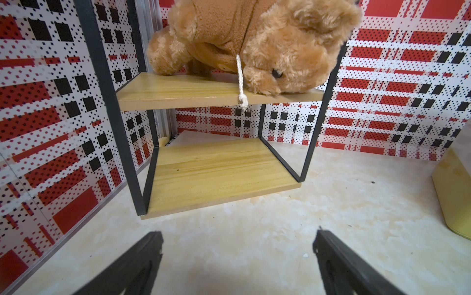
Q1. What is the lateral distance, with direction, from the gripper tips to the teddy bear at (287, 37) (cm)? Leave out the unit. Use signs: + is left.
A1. -5.2

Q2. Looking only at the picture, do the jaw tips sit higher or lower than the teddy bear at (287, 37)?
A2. lower

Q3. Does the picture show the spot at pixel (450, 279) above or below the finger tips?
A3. below

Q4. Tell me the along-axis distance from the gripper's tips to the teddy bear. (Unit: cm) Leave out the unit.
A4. 14.1

